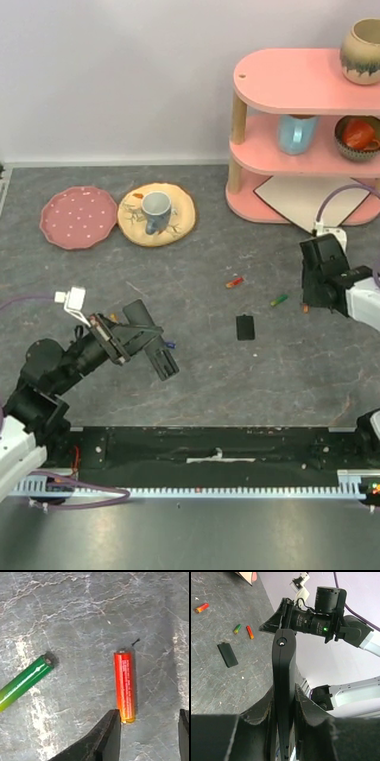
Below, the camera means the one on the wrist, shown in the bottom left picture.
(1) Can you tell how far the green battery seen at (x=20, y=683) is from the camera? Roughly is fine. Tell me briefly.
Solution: Approximately 7 inches.
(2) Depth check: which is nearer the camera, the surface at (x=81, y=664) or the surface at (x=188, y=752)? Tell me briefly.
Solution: That would be the surface at (x=188, y=752).
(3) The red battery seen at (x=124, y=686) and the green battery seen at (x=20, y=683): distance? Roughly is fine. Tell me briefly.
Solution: About 2 inches.
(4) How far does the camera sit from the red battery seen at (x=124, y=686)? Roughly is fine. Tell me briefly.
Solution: Maybe 7 inches.
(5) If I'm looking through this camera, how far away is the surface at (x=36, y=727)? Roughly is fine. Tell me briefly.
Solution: Maybe 8 inches.
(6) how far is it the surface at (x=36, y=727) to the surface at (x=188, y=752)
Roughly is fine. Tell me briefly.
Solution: My estimate is 4 inches.
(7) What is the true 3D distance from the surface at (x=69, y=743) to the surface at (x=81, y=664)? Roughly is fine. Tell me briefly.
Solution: Roughly 2 inches.
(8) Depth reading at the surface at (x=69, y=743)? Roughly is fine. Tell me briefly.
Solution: Somewhere near 8 inches.
